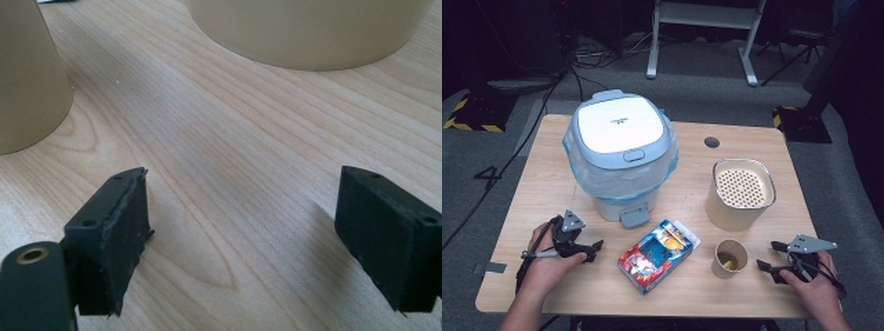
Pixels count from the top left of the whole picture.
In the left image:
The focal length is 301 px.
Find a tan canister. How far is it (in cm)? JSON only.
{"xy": [311, 30], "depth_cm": 12.8}
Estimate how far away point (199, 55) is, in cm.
15.1
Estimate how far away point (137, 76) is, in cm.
14.4
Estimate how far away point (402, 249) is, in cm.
6.5
